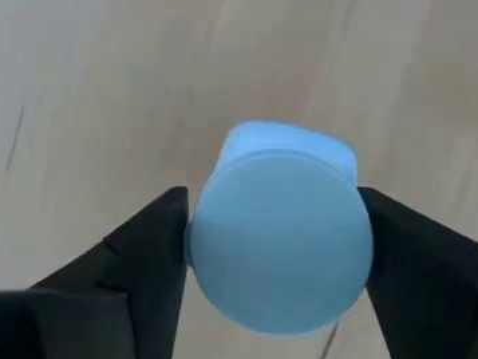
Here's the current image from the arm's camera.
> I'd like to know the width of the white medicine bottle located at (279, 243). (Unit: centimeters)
I'd say 3.9 cm.
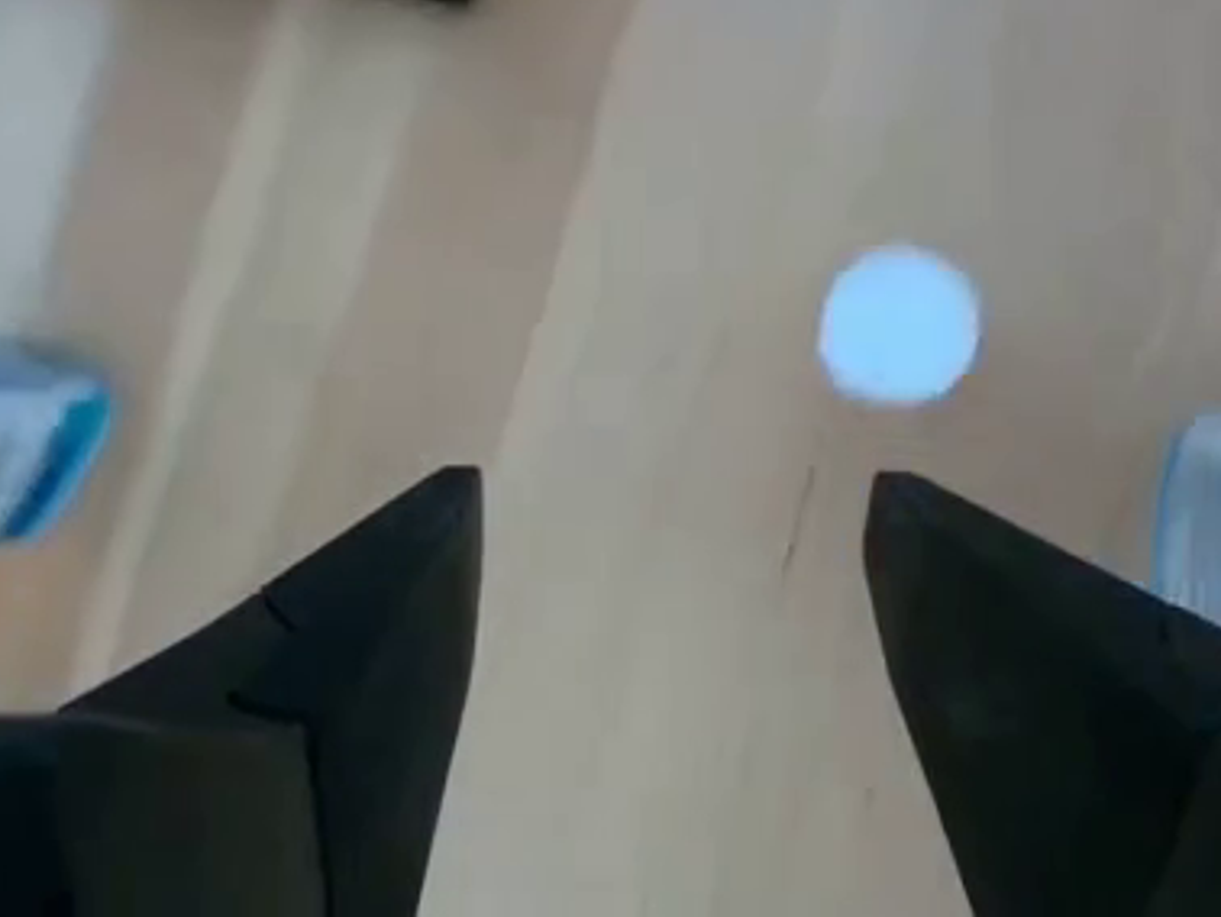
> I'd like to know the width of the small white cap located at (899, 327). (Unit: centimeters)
I'd say 2.7 cm.
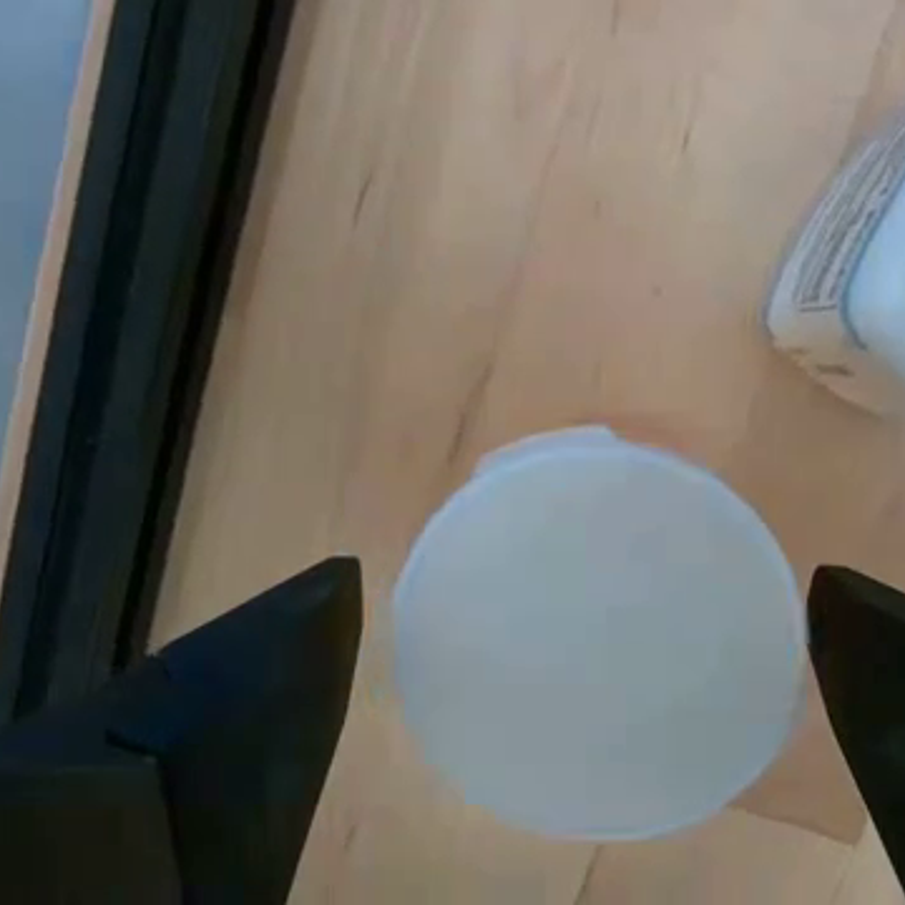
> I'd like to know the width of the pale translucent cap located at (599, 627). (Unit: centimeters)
I'd say 4.2 cm.
